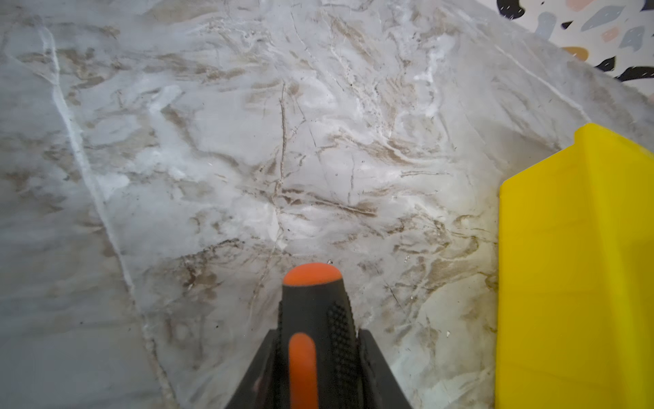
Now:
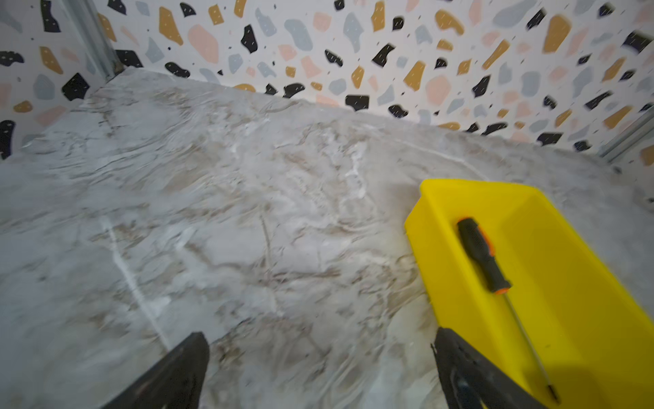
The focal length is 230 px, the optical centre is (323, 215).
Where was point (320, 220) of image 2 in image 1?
[364, 131]
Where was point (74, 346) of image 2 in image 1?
out of view
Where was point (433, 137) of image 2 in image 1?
[549, 60]
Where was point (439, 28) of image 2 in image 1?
out of view
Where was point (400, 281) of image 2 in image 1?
[454, 247]
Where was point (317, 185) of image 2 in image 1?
[371, 80]
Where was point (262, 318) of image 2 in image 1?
[255, 244]
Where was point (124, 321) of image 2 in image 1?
[57, 193]
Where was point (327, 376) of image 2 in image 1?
hidden
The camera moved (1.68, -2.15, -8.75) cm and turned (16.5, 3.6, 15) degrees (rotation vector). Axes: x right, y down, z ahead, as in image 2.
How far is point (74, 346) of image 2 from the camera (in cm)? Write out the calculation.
In image 1: out of view, so can't triangulate
Depth ≈ 19.6 cm
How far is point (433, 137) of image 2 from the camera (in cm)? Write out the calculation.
In image 1: (549, 60)
Lens distortion: small, but non-square pixels can throw off triangulation
Depth ≈ 49.5 cm
